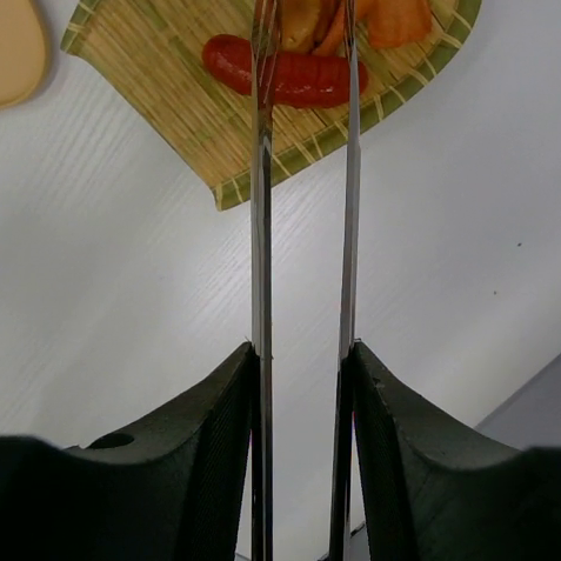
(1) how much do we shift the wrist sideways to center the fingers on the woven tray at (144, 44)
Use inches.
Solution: Left by 3.5 inches.
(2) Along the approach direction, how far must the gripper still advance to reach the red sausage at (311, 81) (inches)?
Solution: 7.0 inches.
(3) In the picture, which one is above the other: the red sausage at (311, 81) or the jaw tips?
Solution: The red sausage at (311, 81).
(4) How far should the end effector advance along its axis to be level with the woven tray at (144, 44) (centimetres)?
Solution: 18.8 centimetres.
